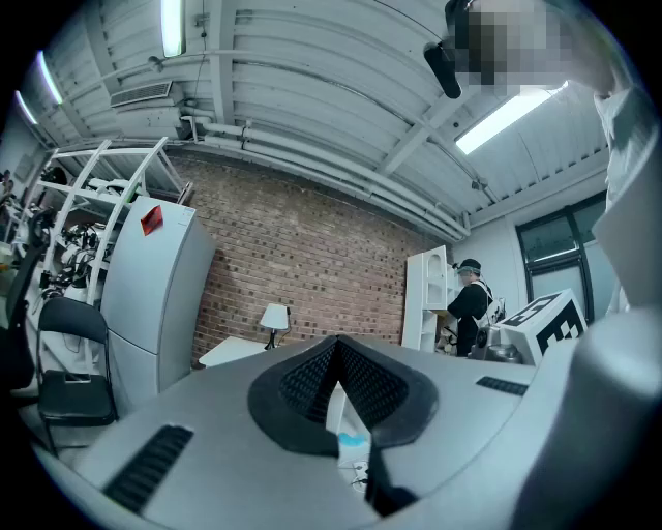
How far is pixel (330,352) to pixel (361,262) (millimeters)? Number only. 1704
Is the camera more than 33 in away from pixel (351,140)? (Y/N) Y
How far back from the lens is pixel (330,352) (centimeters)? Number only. 9.5
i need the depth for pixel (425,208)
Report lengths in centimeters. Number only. 196.1
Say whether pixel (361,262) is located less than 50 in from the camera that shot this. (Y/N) N
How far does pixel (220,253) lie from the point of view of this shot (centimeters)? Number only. 125.7
